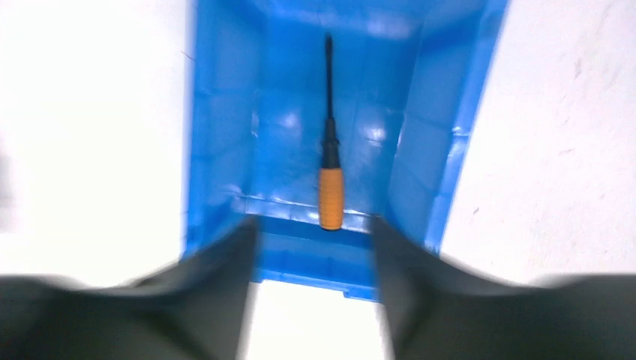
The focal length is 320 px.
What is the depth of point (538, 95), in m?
0.260
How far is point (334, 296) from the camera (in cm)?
31.8
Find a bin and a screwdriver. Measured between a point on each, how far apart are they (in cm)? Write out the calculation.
Bin: pixel (414, 45), depth ≈ 24.9 cm
Screwdriver: pixel (332, 183), depth ≈ 26.9 cm
Difference across the image ≈ 12.4 cm
Depth difference = 26.9 - 24.9 = 2.0 cm
Straight-line distance = sqrt(difference across the image^2 + depth difference^2) = sqrt(12.4^2 + 2.0^2) = 12.6 cm
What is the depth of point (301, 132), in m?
0.271
